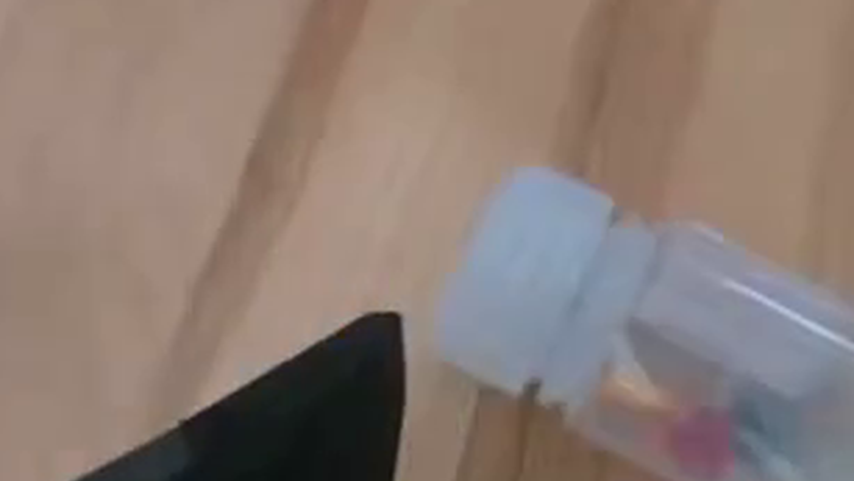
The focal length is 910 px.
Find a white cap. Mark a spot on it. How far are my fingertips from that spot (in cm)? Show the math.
Where the fingertips would meet: at (636, 362), depth ≈ 11.0 cm
White cap: at (529, 273), depth ≈ 13.7 cm
Ahead = object depth - fingertip depth = 13.7 - 11.0 = 2.7 cm
Right of the fingertips ≈ -1.4 cm
Down from the fingertips ≈ -0.9 cm
Total distance = √(ahead² + right² + down²) = √(2.7² + (-1.4)² + (-0.9)²) = 3.2 cm
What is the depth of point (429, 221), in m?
0.149
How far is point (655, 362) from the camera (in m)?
0.138
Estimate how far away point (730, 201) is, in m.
0.157
